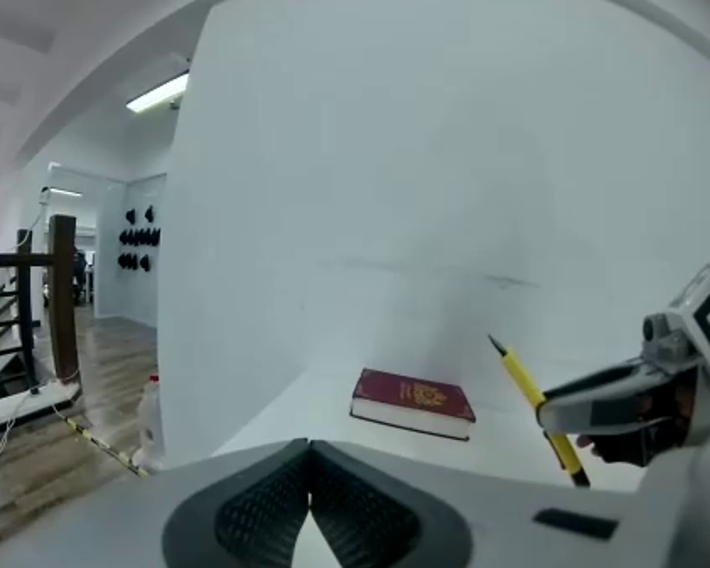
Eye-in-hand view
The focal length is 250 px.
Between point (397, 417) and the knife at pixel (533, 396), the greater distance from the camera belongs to point (397, 417).
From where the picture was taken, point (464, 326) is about fifty-five centimetres away.
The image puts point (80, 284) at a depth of three hundred fifty-six centimetres.
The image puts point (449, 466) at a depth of thirty-three centimetres.
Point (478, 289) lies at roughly fifty-five centimetres from the camera.
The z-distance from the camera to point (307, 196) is sixty-one centimetres.
